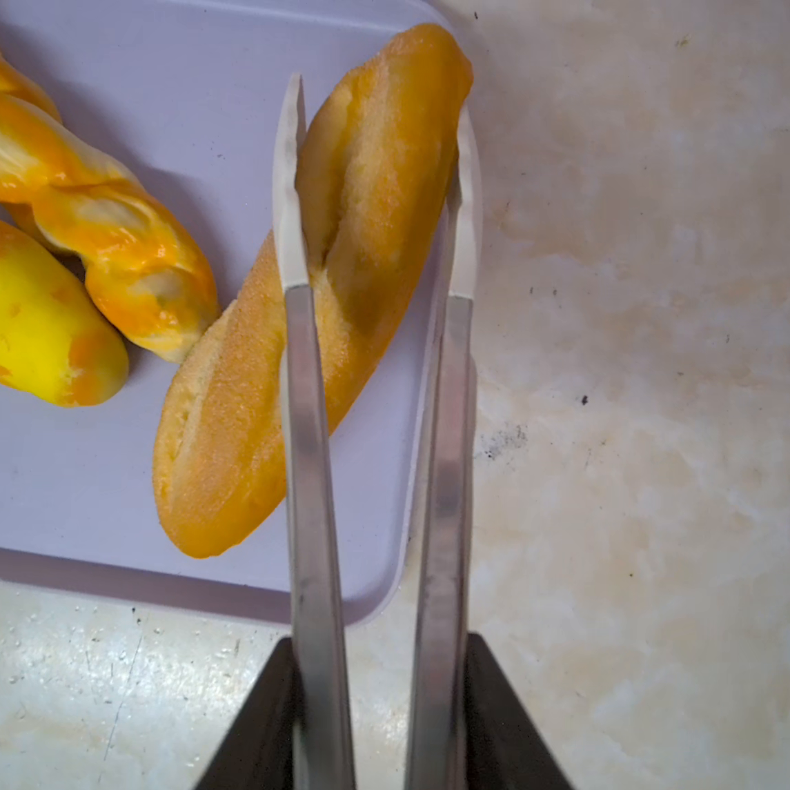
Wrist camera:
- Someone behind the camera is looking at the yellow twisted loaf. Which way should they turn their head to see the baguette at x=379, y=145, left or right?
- Right
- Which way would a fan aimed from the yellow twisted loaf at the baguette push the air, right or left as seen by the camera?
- Right
